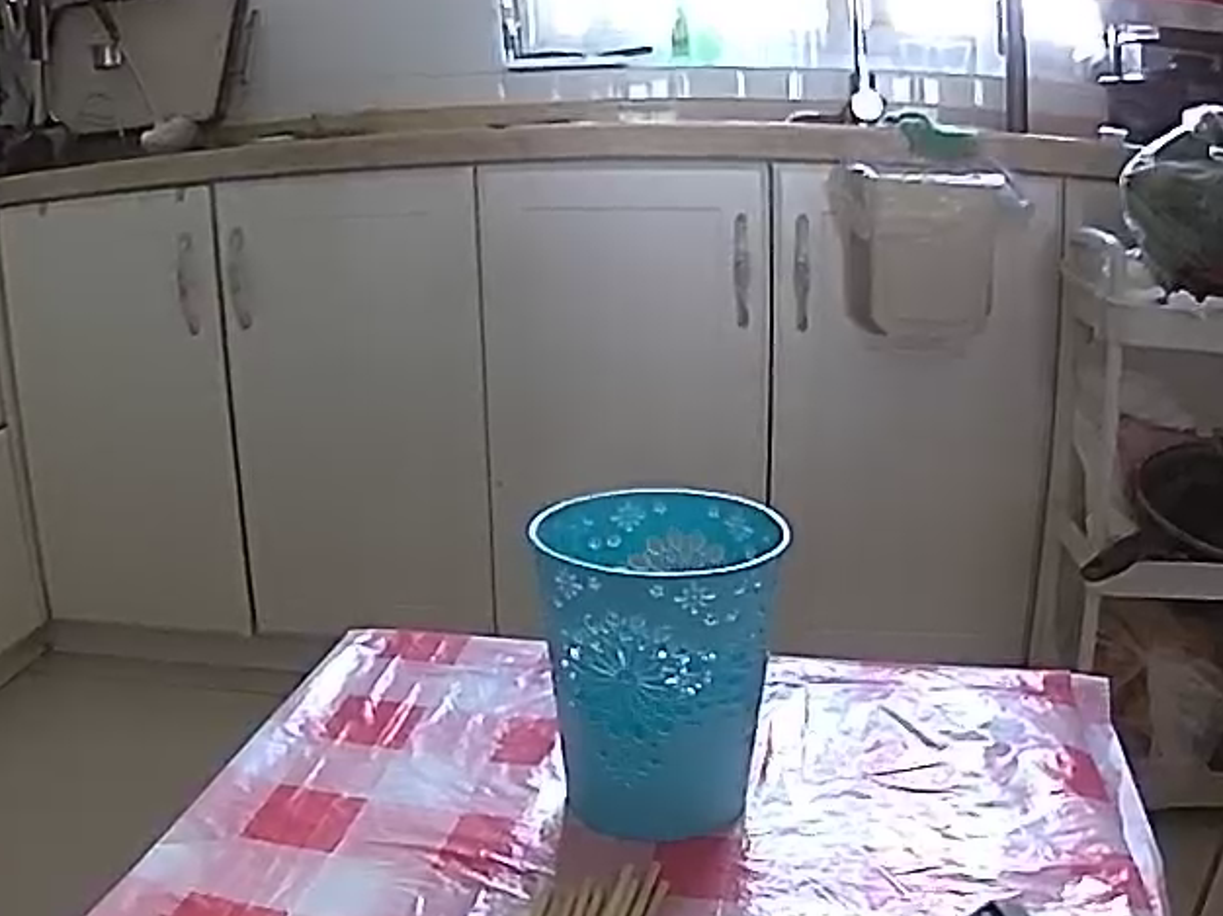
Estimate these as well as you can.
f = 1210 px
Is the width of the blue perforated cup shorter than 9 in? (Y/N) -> Y
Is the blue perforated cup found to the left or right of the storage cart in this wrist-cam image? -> left
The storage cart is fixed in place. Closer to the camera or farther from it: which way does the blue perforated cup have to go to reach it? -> farther
